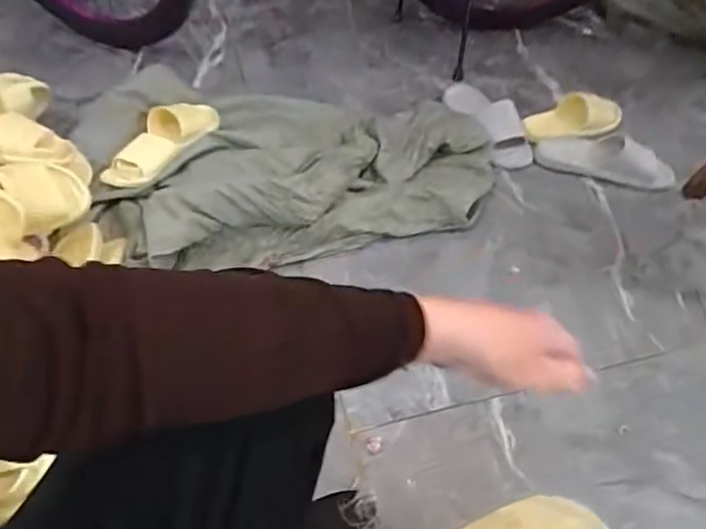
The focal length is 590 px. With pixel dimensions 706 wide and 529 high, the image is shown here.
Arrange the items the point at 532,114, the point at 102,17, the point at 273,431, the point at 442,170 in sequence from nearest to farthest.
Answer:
the point at 273,431 < the point at 442,170 < the point at 532,114 < the point at 102,17

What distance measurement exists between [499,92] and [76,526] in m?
1.373

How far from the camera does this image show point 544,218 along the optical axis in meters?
1.155

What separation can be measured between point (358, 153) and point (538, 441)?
24.88 inches

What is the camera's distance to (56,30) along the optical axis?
1608mm

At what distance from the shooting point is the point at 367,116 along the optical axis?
1324mm

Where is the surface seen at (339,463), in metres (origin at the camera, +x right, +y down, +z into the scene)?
(-0.018, 0.274, 0.814)

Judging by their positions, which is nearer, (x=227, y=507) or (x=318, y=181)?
(x=227, y=507)

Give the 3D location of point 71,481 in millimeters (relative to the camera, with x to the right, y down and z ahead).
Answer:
(-170, 131, 358)

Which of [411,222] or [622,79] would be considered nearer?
[411,222]

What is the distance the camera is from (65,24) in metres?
1.599

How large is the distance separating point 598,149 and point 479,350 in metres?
1.057

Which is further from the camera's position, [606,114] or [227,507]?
[606,114]

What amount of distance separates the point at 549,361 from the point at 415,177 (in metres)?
0.849

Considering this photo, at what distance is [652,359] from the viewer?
94.8 centimetres

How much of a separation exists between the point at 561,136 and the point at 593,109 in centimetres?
10.0

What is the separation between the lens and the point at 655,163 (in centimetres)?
121.9

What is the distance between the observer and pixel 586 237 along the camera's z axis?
112.4 cm

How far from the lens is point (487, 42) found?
174.5 centimetres

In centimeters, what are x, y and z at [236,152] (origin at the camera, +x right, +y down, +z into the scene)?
(-21.4, -20.7, 109.0)

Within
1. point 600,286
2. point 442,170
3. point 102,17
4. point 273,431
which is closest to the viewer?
point 273,431

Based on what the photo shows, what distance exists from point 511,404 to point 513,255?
1.042 ft

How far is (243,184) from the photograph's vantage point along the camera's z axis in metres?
0.964
